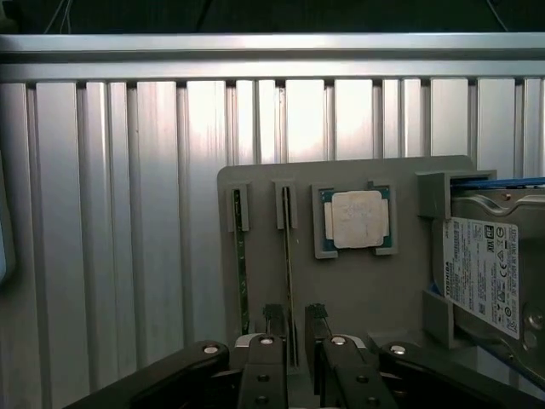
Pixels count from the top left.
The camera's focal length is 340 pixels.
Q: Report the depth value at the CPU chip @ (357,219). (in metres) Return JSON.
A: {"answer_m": 0.254}
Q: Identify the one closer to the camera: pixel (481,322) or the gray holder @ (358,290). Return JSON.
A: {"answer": "pixel (481,322)"}
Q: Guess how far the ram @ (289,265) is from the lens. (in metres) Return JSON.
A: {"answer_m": 0.247}
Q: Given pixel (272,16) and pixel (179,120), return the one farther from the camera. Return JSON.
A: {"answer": "pixel (272,16)"}
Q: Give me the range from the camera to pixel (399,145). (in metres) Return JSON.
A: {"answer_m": 0.276}
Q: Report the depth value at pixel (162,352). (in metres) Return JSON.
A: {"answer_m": 0.276}
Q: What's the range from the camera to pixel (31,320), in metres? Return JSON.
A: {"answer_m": 0.272}
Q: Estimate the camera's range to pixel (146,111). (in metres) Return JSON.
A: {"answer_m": 0.271}
